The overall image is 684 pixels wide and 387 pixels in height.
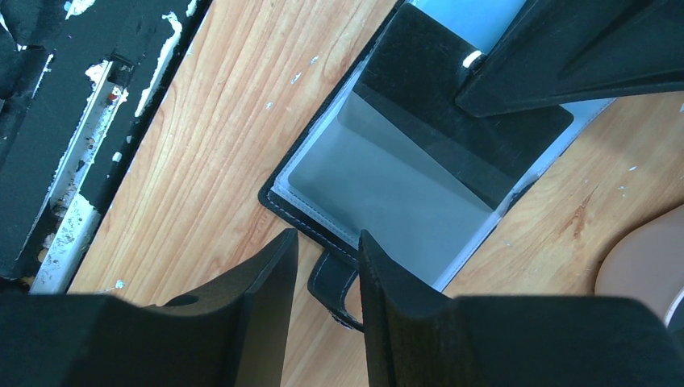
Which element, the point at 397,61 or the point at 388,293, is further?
the point at 397,61

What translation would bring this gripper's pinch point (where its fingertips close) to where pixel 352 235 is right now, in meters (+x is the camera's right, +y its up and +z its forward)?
(0.012, -0.001, 0.012)

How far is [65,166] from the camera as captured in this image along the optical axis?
0.149 meters

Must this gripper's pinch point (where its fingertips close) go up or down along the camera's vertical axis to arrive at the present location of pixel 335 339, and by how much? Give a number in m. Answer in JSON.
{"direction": "down", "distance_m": 0.059}

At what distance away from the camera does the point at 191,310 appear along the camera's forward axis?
0.211ft

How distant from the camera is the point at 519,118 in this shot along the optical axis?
5.79 inches

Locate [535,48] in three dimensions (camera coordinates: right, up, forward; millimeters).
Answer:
(69, 50, 121)

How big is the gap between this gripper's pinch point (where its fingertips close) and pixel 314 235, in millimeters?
15

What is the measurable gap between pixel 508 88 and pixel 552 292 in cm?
12.1

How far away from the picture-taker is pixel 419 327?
0.146 feet

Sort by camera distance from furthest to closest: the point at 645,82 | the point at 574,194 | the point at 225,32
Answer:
the point at 574,194 > the point at 225,32 > the point at 645,82

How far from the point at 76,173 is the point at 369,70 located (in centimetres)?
13.4

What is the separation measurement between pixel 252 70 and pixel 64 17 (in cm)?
7.4

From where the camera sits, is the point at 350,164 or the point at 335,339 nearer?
the point at 350,164

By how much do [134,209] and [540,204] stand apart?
0.196 m

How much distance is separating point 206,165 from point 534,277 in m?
0.177

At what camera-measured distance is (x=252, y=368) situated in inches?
2.97

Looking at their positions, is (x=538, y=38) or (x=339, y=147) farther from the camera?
(x=339, y=147)

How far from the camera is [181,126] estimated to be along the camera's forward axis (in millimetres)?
150

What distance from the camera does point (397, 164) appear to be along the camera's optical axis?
15.3cm

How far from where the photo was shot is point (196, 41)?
0.142 m

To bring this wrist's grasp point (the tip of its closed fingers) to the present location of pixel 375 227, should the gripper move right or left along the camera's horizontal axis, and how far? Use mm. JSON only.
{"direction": "right", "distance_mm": 23}

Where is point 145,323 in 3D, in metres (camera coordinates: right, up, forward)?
(-0.023, -0.016, 0.040)

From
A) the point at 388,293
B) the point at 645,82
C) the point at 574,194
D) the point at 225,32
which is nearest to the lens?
the point at 388,293

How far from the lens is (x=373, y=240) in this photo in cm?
12.7

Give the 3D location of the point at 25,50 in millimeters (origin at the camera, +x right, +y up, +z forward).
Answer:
(-124, 56, 137)
